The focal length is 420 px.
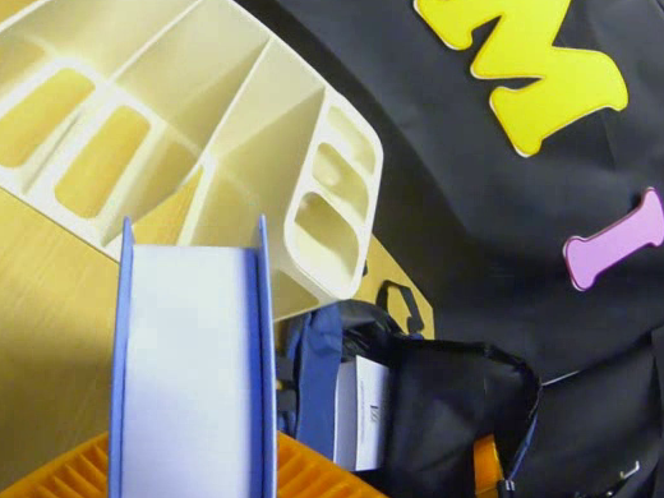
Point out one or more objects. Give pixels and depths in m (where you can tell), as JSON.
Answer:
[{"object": "book", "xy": [190, 461], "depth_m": 0.087}, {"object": "schoolbag", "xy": [447, 410]}, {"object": "bookshelf", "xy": [173, 97], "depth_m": 0.394}]

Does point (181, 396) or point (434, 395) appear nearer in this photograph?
point (181, 396)

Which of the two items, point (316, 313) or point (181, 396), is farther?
point (316, 313)

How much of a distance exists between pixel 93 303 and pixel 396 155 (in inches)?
21.15

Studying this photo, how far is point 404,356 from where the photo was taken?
52.6cm

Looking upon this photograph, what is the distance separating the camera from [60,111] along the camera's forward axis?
0.30 m

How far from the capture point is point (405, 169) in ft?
2.22

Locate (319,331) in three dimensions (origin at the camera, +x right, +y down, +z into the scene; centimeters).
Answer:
(-1.1, 10.8, 46.3)

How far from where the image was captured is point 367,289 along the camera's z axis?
69.3 centimetres

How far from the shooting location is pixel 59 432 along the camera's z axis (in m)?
0.21

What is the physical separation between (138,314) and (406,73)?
581 mm

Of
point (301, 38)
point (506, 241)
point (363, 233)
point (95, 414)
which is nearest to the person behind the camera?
point (95, 414)

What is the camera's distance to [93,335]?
0.26 m

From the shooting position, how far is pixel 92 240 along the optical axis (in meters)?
0.29

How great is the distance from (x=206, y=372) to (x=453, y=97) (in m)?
0.61

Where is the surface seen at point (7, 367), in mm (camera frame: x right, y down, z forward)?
(-211, 94, 195)

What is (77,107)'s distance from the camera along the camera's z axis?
1.063 ft

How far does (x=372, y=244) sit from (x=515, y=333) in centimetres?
47.2
